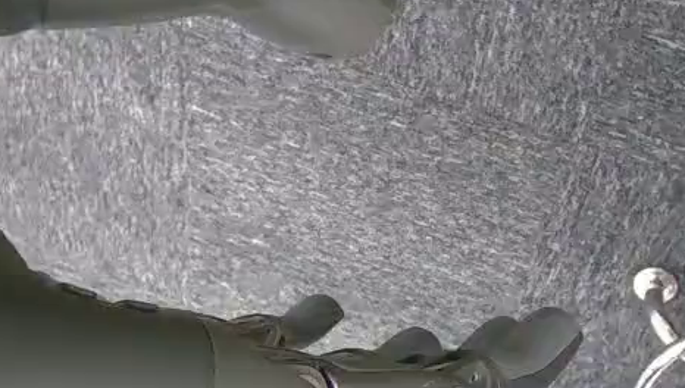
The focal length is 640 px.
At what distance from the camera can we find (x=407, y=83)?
70.0cm

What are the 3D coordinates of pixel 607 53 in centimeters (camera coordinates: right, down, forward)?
(25.3, -13.4, 59.3)

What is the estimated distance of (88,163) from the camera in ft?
3.255

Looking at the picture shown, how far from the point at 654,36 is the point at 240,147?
510 mm

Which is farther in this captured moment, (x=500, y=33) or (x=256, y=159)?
(x=256, y=159)

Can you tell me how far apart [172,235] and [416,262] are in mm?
392

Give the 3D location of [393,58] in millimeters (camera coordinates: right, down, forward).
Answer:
(56, -146, 695)

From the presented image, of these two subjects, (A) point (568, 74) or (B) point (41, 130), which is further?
(B) point (41, 130)

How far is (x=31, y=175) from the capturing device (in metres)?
1.065

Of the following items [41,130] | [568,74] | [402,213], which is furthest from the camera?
[41,130]

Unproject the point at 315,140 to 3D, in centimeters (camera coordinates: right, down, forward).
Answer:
(-3.1, -6.4, 78.7)

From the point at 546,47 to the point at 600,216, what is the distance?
0.193 m

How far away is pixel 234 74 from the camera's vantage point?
0.796 m

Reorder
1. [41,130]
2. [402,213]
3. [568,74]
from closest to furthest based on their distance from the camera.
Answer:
[568,74], [402,213], [41,130]

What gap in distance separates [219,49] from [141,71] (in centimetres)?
13.3

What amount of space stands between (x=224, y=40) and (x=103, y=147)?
0.294 m

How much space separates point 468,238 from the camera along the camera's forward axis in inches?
29.72

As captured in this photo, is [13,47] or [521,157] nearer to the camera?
[521,157]

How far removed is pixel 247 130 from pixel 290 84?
0.097 m

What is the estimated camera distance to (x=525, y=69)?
63.6cm

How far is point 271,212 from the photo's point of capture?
2.866ft

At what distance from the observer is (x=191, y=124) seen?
86.3 centimetres

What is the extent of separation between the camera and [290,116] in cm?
78.9
